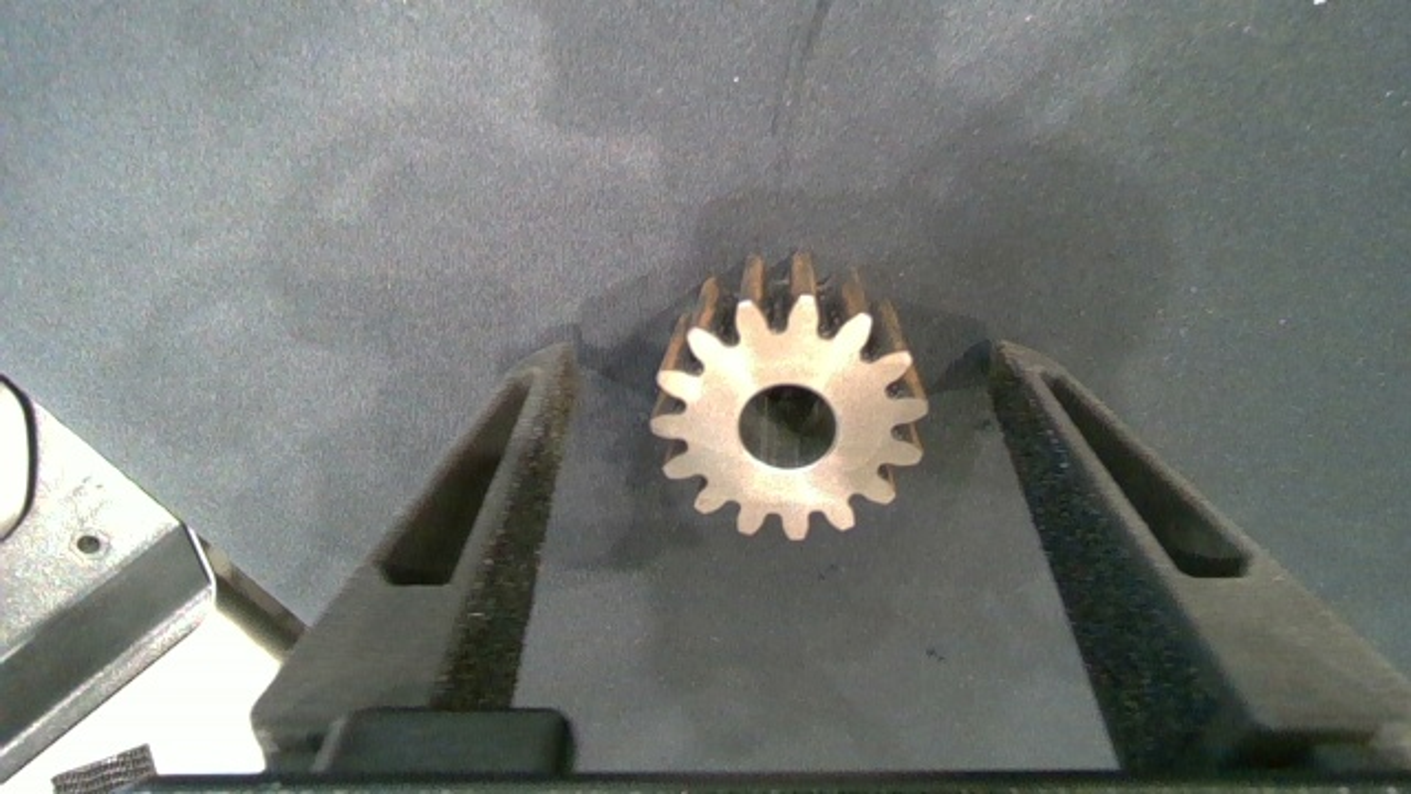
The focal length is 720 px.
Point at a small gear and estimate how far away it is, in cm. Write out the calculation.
Pixel: (801, 453)
Opposite edges: (657, 376), (921, 414)
Size in pixels = sqrt((921 - 657)^2 + (414 - 376)^2) = 267 px
Actual size: about 3.9 cm
Depth = focal length * actual size / size in pixels = 720 * 3.9 / 267 = 10.5 cm
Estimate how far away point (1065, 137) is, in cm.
11.2
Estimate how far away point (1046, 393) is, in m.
0.105
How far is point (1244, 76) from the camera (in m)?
0.106
